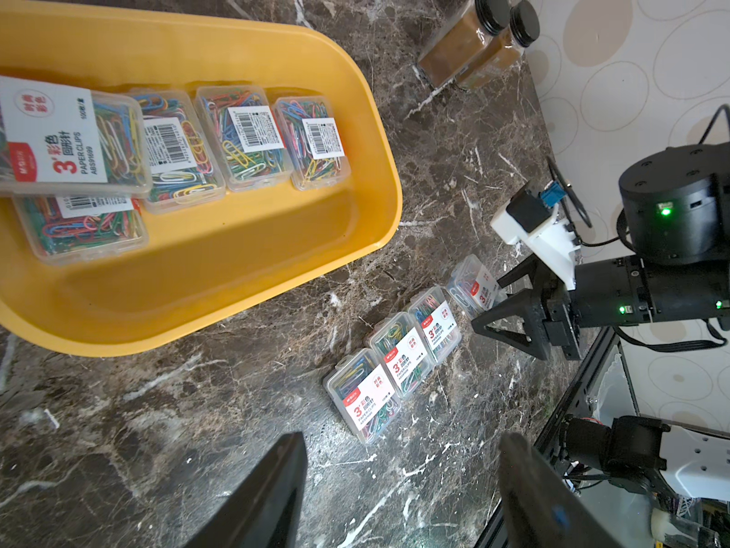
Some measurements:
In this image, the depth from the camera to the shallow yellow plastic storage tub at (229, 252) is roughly 24.1 centimeters.
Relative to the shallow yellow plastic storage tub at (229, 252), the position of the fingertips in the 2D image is lower.
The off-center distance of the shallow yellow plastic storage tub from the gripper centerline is 13.4 centimeters left.
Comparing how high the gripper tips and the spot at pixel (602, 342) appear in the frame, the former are lower.
